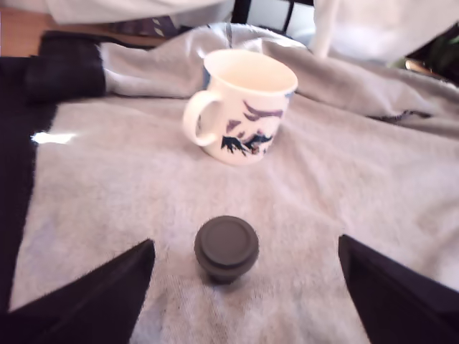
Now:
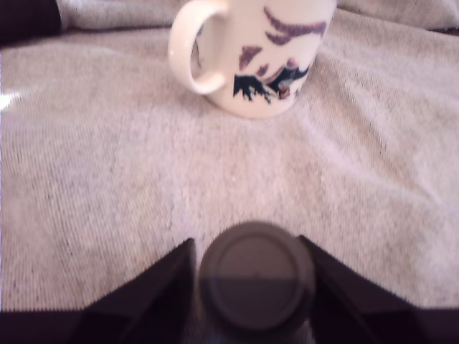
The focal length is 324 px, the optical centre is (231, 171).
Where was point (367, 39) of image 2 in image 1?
[321, 119]
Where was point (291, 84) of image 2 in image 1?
[260, 145]
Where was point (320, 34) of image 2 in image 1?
[279, 117]
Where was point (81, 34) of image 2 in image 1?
[117, 98]
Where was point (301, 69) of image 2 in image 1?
[267, 136]
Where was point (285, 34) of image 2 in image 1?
[256, 115]
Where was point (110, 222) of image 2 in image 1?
[135, 217]
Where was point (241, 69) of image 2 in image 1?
[227, 132]
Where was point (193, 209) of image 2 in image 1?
[188, 215]
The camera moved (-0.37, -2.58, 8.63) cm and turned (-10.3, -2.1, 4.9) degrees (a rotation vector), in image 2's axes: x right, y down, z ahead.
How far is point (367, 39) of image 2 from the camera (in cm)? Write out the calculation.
Match in image 1: (321, 119)
Lens distortion: small
Without the rotation = (321, 119) rotated by (10.3, 2.1, -4.9) degrees = (331, 47)
Shift in x = 331 - 367 = -36 px
Pixels from centre = 331 - 231 = 100 px
Depth = (focal length * move right - pixels from centre * move ahead) / shift = (324 * (-0.37) - 100 * 8.63) / (-36) = (-119.88 - 863) / (-36) = -982.88 / (-36) = 27.3 cm
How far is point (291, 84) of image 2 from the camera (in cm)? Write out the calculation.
Match in image 1: (260, 145)
Lens distortion: small
Without the rotation = (260, 145) rotated by (10.3, 2.1, -4.9) degrees = (268, 82)
Shift in x = 268 - 291 = -23 px
Pixels from centre = 268 - 231 = 37 px
Depth = (focal length * move right - pixels from centre * move ahead) / shift = (324 * (-0.37) - 37 * 8.63) / (-23) = (-119.88 - 319.31) / (-23) = -439.19 / (-23) = 19.1 cm
